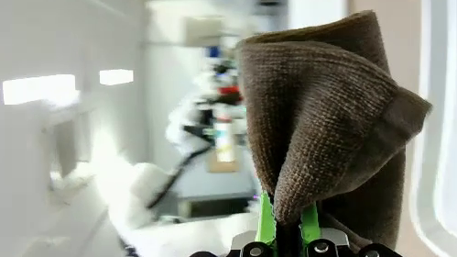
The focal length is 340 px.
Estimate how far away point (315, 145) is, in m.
0.12
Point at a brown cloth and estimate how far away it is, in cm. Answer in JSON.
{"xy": [331, 122], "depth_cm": 11.3}
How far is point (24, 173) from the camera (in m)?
1.94
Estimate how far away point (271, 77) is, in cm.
12.1
